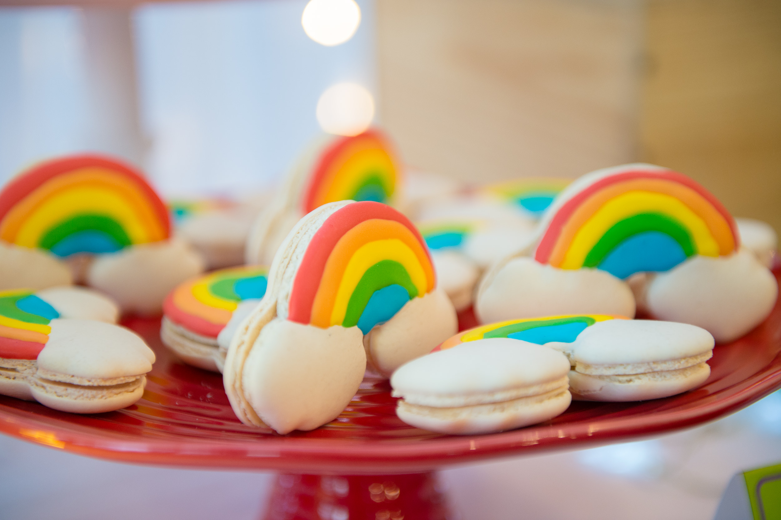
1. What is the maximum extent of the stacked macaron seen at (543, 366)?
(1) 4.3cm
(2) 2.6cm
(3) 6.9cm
3
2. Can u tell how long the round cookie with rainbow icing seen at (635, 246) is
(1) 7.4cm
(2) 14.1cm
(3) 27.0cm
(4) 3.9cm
1
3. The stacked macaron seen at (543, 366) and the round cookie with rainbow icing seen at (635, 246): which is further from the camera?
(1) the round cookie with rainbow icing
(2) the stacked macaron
1
